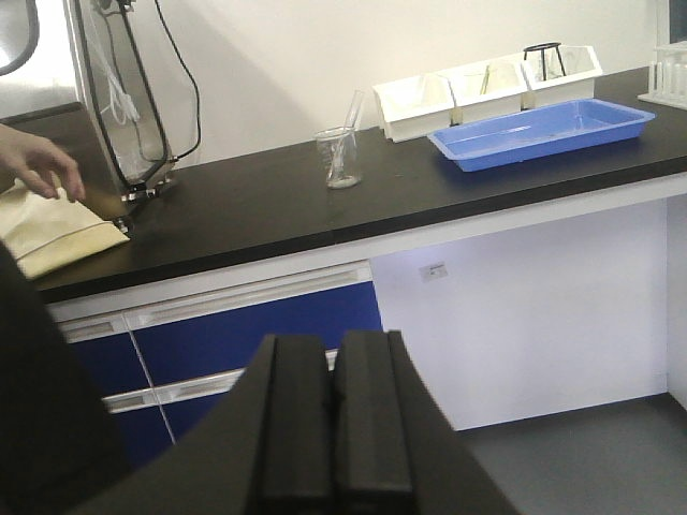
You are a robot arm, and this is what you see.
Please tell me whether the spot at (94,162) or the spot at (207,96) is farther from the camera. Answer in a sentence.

The spot at (207,96) lies farther out.

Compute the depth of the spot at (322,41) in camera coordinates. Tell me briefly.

139.0 centimeters from the camera.

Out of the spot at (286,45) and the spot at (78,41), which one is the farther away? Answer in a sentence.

That would be the spot at (286,45).

